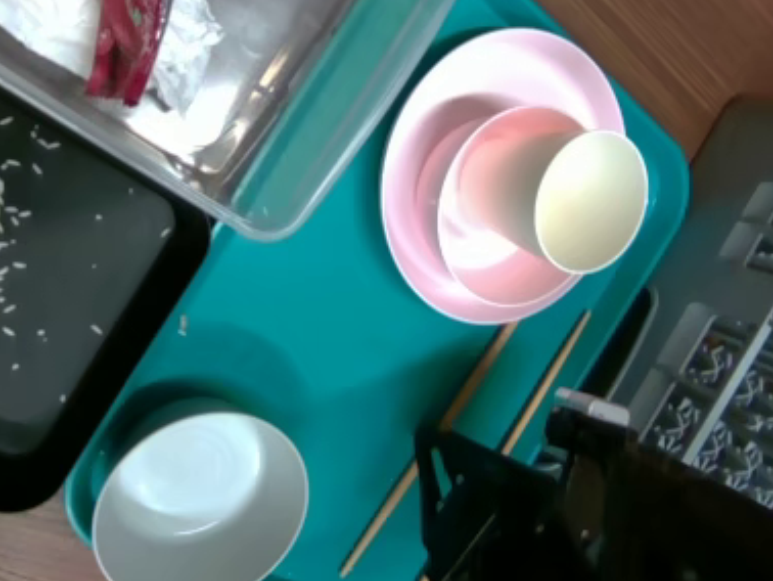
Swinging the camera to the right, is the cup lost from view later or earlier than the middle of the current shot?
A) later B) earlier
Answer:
A
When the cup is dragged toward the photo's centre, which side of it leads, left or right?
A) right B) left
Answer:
B
